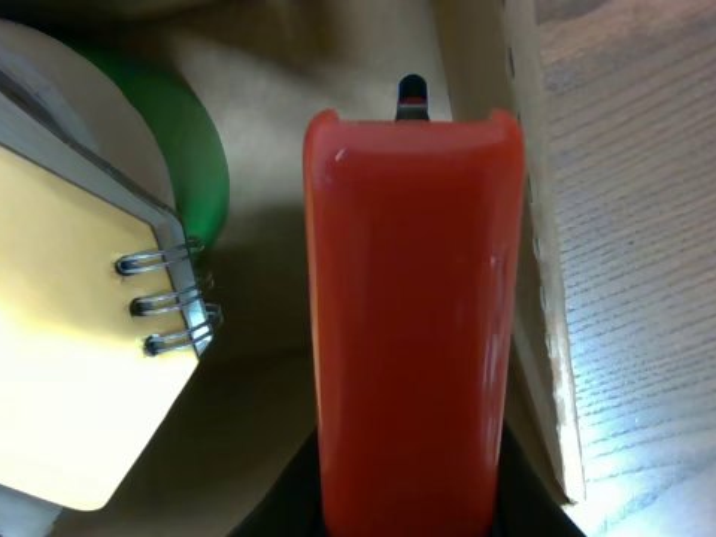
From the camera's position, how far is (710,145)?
6.41 inches

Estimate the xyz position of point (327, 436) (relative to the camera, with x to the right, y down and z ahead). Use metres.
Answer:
(-0.004, 0.022, 0.063)

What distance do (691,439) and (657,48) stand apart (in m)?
0.17

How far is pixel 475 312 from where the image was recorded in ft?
0.18

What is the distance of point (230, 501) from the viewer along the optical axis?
14.2 cm

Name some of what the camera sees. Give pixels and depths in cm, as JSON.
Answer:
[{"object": "notebook", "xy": [24, 300], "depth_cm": 9.7}]

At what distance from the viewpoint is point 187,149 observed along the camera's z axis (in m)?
0.15

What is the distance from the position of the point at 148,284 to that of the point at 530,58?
0.454ft

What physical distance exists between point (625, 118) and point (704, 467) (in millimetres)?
166

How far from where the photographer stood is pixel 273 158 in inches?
6.98

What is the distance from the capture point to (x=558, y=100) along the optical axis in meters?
0.16

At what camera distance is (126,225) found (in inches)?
3.79

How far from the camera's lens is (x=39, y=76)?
0.10 meters

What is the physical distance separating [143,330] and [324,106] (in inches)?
3.99

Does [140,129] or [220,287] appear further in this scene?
[220,287]

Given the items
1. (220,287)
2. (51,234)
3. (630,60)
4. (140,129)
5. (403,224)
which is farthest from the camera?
(220,287)

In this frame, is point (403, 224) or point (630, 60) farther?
point (630, 60)

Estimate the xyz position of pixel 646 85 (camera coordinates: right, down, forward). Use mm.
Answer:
(100, -63, 158)
